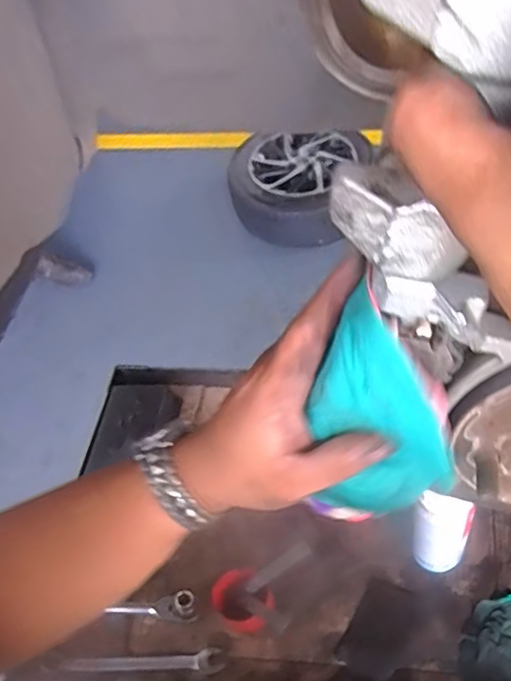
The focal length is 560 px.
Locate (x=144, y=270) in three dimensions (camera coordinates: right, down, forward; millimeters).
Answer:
(-407, -213, 2513)

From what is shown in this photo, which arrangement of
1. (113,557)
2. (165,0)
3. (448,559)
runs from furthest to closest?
(448,559), (165,0), (113,557)

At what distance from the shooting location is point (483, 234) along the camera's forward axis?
0.14 m

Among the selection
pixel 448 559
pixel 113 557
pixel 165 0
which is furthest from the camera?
pixel 448 559

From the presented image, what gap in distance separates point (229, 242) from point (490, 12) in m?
2.35

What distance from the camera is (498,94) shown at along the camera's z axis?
0.499 feet

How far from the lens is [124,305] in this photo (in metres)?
2.35

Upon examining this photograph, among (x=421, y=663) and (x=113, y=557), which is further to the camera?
(x=421, y=663)

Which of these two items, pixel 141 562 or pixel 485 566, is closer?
pixel 141 562

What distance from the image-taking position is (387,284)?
0.22 m

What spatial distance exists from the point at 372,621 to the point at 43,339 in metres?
1.83

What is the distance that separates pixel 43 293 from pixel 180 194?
64.7 centimetres

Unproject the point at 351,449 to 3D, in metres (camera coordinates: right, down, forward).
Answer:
(0.051, 0.059, 0.287)

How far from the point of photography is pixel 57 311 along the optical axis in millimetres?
2310

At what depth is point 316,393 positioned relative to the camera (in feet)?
0.97

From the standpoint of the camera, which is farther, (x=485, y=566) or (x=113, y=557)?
(x=485, y=566)

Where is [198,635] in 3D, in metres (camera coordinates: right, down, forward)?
(-0.071, 0.357, 0.630)

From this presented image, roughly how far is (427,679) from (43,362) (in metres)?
1.87

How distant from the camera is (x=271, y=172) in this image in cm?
244.0

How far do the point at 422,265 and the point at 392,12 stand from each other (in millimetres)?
67

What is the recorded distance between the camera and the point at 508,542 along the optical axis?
0.62 meters

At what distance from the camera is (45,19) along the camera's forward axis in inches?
19.32

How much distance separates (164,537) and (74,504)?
0.06 meters
